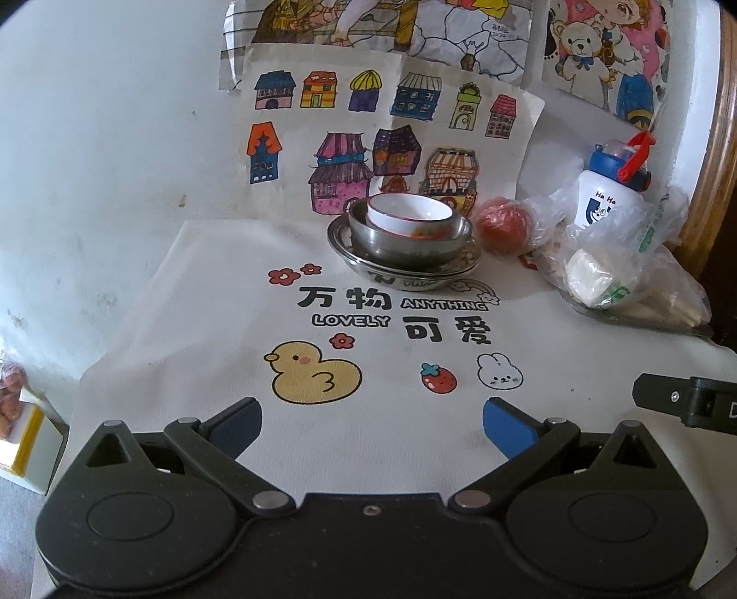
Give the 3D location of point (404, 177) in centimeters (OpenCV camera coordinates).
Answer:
(4.0, -17.6, 40.8)

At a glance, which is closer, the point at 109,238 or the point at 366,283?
the point at 366,283

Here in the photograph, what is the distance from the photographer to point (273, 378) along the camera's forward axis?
0.761ft

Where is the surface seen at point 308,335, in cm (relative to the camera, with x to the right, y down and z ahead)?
(-5.0, 1.4, 27.0)

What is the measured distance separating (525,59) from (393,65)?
175 millimetres

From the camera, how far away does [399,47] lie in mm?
305

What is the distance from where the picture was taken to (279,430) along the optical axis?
0.20 metres

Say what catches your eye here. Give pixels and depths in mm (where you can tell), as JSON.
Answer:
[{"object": "white bowl", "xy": [410, 212]}, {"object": "steel plate", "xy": [404, 276], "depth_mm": 299}, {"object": "steel bowl", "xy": [405, 242], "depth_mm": 300}, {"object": "printed tablecloth", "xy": [220, 294], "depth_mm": 297}, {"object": "blue cap", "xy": [609, 164], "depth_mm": 341}]

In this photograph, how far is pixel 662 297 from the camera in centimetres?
31.2

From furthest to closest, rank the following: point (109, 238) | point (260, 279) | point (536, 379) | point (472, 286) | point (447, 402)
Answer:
point (109, 238) > point (472, 286) > point (260, 279) > point (536, 379) > point (447, 402)

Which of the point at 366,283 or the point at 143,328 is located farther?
the point at 366,283

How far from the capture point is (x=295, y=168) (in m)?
0.39

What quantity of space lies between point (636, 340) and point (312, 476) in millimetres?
366

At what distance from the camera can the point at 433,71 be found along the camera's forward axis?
0.33 meters

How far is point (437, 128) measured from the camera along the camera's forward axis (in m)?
0.37

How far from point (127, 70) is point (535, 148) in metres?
0.55

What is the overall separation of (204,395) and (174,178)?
320 millimetres

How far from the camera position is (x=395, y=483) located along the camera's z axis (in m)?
0.18
